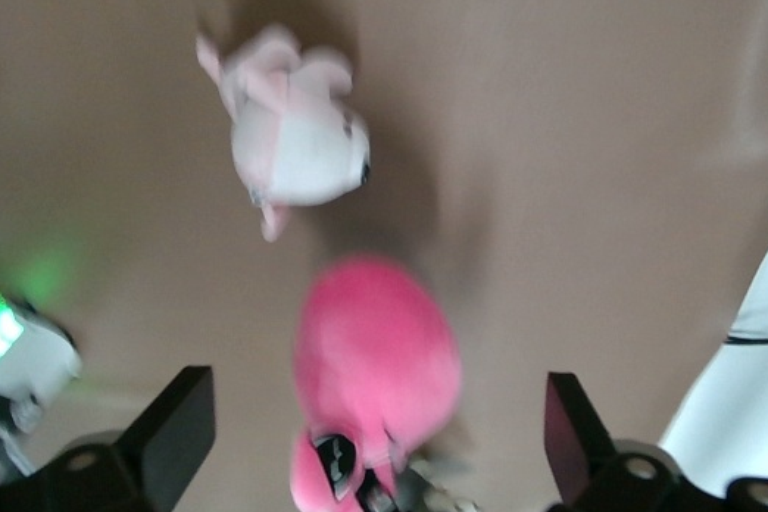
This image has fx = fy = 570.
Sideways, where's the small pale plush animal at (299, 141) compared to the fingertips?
Left 8.5cm
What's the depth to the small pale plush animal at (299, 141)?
Approximately 46.2cm
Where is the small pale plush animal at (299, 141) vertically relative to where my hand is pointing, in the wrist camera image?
Up 7.6cm
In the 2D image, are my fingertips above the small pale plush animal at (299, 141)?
No
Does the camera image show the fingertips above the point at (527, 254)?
No
